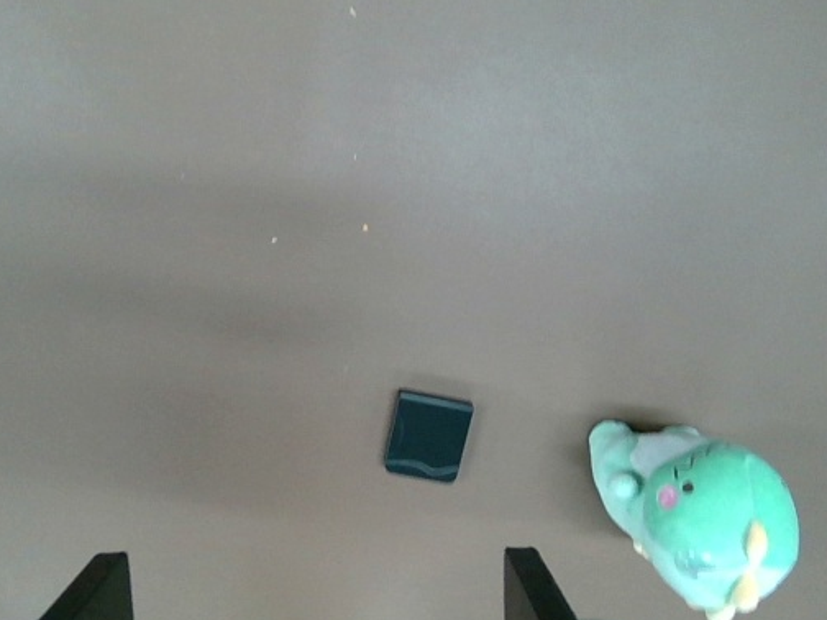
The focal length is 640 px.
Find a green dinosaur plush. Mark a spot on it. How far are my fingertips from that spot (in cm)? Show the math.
Where the fingertips would meet: at (318, 561), depth ≈ 16.4 cm
Green dinosaur plush: at (701, 504), depth ≈ 44.9 cm
Ahead = object depth - fingertip depth = 44.9 - 16.4 = 28.5 cm
Right of the fingertips ≈ 25.4 cm
Down from the fingertips ≈ 6.4 cm
Distance = √(ahead² + right² + down²) = √(28.5² + 25.4² + 6.4²) = 38.7 cm
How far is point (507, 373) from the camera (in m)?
0.599
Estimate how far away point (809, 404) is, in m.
0.590
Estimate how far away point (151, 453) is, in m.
0.640
